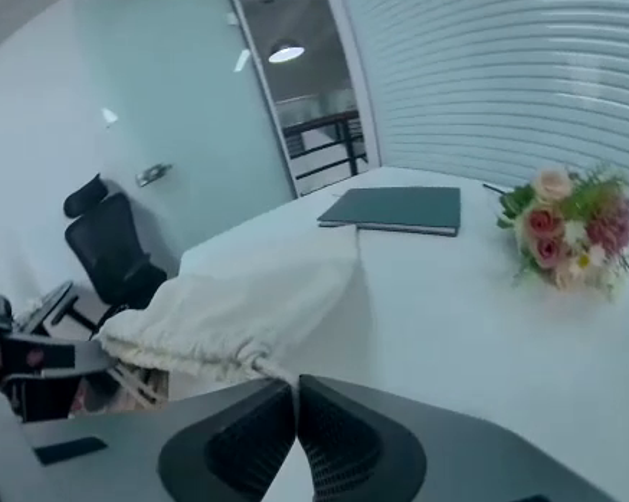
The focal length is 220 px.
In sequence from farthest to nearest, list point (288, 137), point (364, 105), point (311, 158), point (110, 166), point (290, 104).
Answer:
point (290, 104) → point (311, 158) → point (288, 137) → point (110, 166) → point (364, 105)

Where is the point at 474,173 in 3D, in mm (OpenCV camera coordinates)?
(345, -172, 404)

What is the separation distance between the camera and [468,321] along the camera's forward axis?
160 millimetres

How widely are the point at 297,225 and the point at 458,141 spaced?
15.50 inches

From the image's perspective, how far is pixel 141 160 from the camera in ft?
3.345

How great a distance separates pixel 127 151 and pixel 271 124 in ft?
2.988

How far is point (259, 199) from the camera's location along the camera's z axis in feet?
4.818

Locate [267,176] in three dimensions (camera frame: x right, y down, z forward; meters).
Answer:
(-0.320, -0.518, 1.433)

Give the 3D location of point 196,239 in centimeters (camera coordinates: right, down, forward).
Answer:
(-80.3, -8.9, 135.6)

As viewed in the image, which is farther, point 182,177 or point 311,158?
point 311,158

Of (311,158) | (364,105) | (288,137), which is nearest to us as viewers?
(364,105)

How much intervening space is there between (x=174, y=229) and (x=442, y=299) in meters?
1.510

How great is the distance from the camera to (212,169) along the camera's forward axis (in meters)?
1.243

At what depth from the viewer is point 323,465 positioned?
72 millimetres

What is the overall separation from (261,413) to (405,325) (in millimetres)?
148

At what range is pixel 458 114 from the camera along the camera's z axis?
37.3 centimetres

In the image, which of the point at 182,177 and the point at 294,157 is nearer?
the point at 182,177

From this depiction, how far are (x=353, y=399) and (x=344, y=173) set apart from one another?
2.231m

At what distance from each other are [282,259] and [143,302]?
45.62 inches

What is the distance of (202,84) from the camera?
1.022m

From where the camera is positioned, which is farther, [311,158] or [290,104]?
[290,104]

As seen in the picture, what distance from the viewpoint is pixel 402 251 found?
265 mm

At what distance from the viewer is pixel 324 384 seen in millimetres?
88
